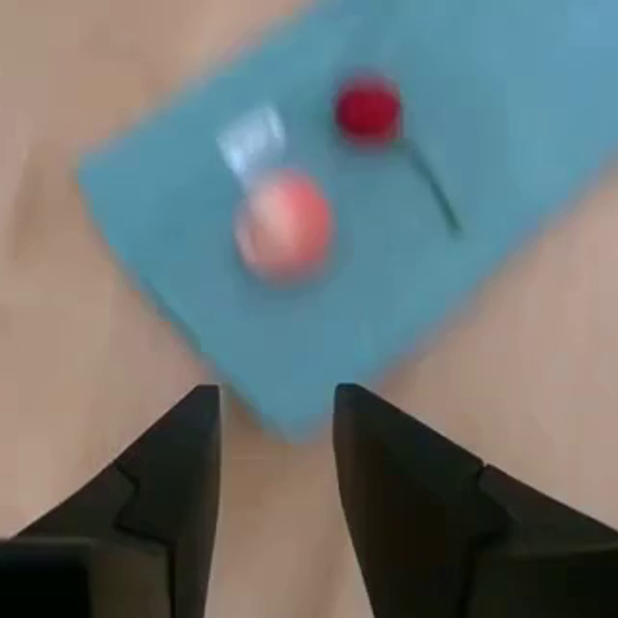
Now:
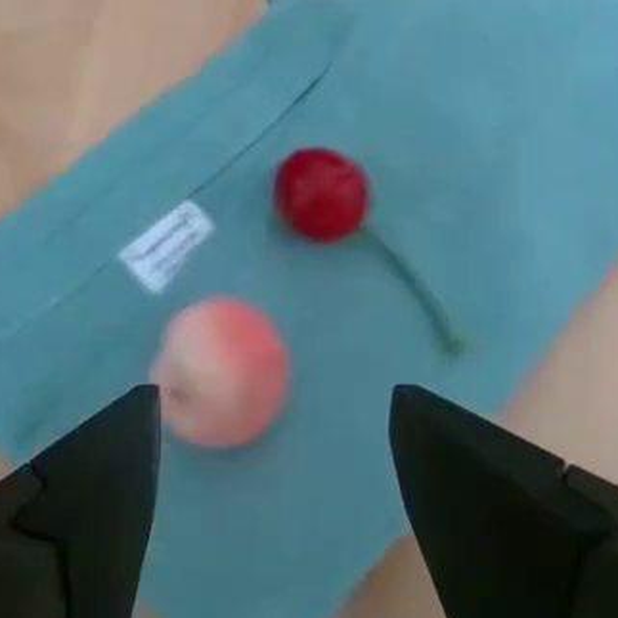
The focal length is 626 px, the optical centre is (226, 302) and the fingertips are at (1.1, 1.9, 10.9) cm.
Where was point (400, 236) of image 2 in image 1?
[426, 145]
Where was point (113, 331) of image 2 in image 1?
[212, 195]
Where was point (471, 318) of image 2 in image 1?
[475, 208]
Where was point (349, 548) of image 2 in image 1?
[367, 354]
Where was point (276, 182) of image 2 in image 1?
[334, 97]
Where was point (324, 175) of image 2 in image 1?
[369, 93]
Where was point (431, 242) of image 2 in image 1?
[449, 151]
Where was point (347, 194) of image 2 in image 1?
[386, 110]
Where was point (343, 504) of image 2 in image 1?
[366, 326]
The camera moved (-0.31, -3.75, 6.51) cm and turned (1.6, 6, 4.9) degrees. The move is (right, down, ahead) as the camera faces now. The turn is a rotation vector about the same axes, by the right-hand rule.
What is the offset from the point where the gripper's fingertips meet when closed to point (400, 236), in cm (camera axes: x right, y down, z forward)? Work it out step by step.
In image 1: (426, 145)
Lens distortion: small
Corrected for the turn = (426, 145) rotated by (-1.6, -6, -4.9) degrees = (342, 154)
Disparity in y = 154 - 236 = -82 px
Pixels from centre = 154 - 302 = -148 px
Depth = (focal length * move down - pixels from centre * move ahead) / disparity = (626 * (-3.75) - (-148) * 6.51) / (-82) = (-2347.5 - (-963.48)) / (-82) = -1384.02 / (-82) = 16.9 cm
Right of the camera = (x - centre x) * depth / focal length = (400 - 226) * 16.9 / 626 = 4.7 cm
Down from the camera = (y - centre y) * depth / focal length = (236 - 302) * 16.9 / 626 = -1.8 cm
Offset = (right, down, depth) - fingertips = (4.7, -1.8, 16.9) - (1.1, 1.9, 10.9) = (3.6, -3.7, 6.0) cm
Is that point where the fingertips would close? no
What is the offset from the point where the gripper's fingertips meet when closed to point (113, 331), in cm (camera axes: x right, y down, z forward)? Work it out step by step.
In image 1: (212, 195)
Lens distortion: small
Corrected for the turn = (212, 195) rotated by (-1.6, -6, -4.9) degrees = (138, 216)
Disparity in y = 216 - 331 = -115 px
Pixels from centre = 216 - 302 = -86 px
Depth = (focal length * move down - pixels from centre * move ahead) / disparity = (626 * (-3.75) - (-86) * 6.51) / (-115) = (-2347.5 - (-559.86)) / (-115) = -1787.64 / (-115) = 15.5 cm
Right of the camera = (x - centre x) * depth / focal length = (113 - 226) * 15.5 / 626 = -2.8 cm
Down from the camera = (y - centre y) * depth / focal length = (331 - 302) * 15.5 / 626 = 0.7 cm
Offset = (right, down, depth) - fingertips = (-2.8, 0.7, 15.5) - (1.1, 1.9, 10.9) = (-3.9, -1.2, 4.6) cm
Is that point where the fingertips would close? no
